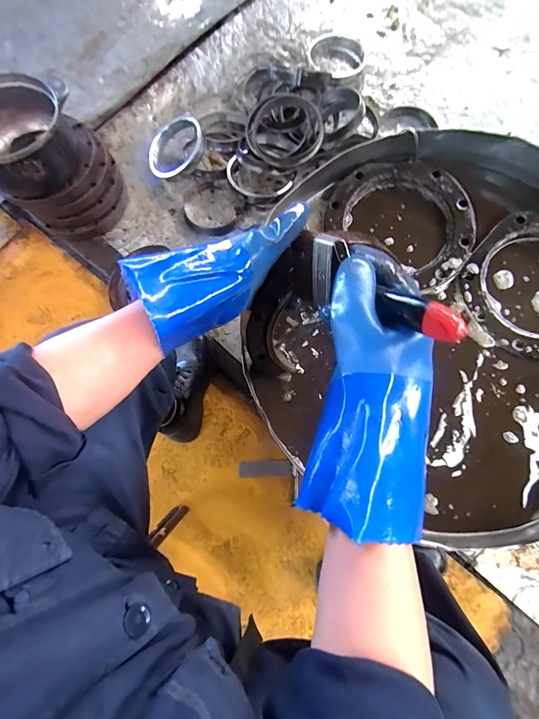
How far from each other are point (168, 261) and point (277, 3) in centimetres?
124.8

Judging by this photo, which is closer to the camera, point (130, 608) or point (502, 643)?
point (130, 608)

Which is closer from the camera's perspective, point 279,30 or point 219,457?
point 219,457

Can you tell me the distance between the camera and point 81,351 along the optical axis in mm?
331

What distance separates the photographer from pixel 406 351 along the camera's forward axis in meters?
0.270

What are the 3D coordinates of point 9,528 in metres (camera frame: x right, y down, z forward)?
(-0.182, 0.118, 0.243)

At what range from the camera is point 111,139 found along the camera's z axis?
1.005m

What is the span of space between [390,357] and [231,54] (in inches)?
47.99

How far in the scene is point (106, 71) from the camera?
3.705 feet

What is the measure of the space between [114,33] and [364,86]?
2.812ft

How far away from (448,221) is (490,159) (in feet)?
0.363

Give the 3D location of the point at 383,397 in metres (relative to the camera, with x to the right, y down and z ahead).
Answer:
(0.086, 0.029, 0.264)

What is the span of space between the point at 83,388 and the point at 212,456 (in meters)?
0.538

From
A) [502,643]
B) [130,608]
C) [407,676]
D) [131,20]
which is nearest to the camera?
[407,676]

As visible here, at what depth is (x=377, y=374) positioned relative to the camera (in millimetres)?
268

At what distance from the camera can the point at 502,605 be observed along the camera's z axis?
0.715 meters

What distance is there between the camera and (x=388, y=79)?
3.305 feet

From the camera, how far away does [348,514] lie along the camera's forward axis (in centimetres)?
24.0

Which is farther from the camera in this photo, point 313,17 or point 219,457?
point 313,17

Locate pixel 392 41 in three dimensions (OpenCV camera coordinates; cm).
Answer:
(36.9, -95.8, 104.9)

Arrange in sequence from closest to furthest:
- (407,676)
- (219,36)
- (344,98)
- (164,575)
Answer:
(407,676), (164,575), (344,98), (219,36)

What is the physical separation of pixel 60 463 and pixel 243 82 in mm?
1138

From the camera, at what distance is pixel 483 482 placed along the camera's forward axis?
0.456 metres
